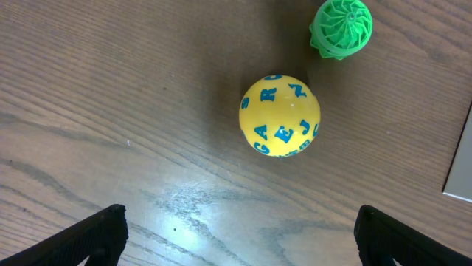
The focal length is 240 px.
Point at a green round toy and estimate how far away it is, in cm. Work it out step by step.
Position in the image: (341, 25)
Endpoints: (310, 29), (372, 29)
Span in the image = 372 - 310 = 62 px
Actual span: about 5.3 cm
Depth = focal length * actual span / span in the image = 240 * 5.3 / 62 = 20.5 cm
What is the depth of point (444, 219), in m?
0.235
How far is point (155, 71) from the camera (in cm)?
23.0
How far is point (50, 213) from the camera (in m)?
0.230
